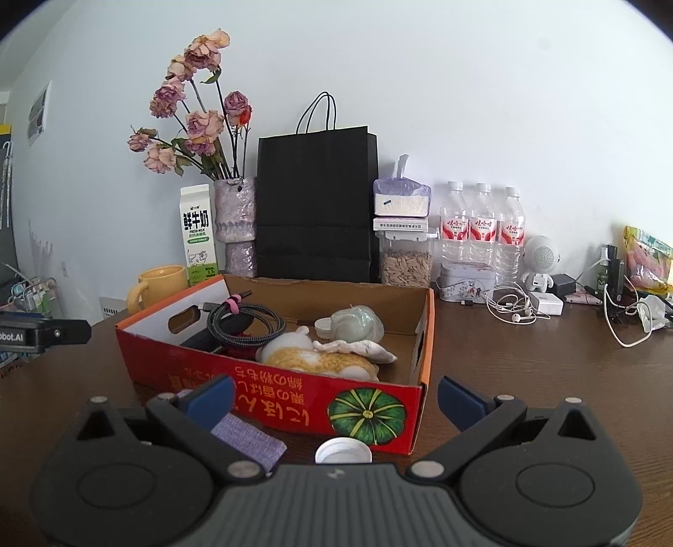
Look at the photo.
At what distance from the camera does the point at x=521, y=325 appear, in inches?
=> 17.8 in
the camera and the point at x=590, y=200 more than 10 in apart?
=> yes
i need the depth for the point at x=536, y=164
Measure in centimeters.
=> 53.8 cm
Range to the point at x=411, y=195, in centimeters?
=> 53.0 cm
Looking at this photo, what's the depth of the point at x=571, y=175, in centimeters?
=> 51.5 cm
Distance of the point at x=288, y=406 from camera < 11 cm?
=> no
